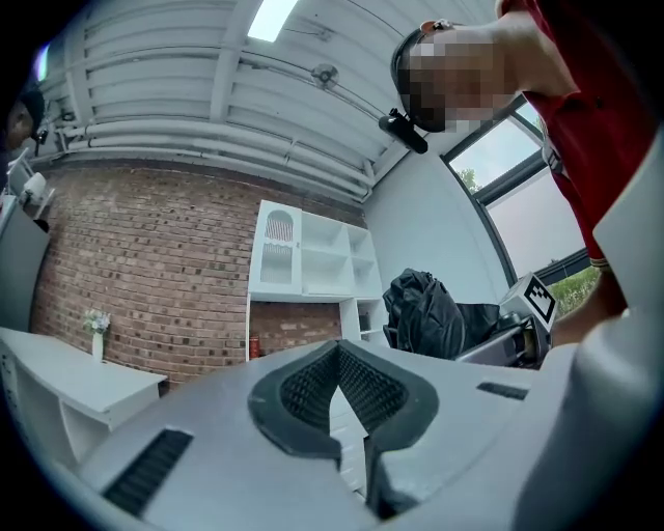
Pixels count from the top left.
[request] Give me the depth of the umbrella at [425, 311]. Measure in feet.
[reply] 0.6
[request] How far away does the point at [339, 246] sit from the point where this was shot? Measure in feet.
[reply] 4.4
[request] Distance of the point at [339, 246] relative to the umbrella at [425, 311]? Measure in feet.
[reply] 3.9
[request] Give an estimate of the distance between the point at [226, 165] and the point at [294, 197]. Measure in feet.
[reply] 2.6
[request] Estimate how far from the lens the point at [313, 174] is. Measure in feet.
[reply] 4.9
[request] Give me the depth of the point at [326, 316]. Measure in feet.
[reply] 4.2
[request] distance camera the point at [232, 187]
Measure in feet.
[reply] 4.1
[request] What depth would a depth sensor at the camera report for the point at [309, 207]? Measure in feet.
[reply] 5.4
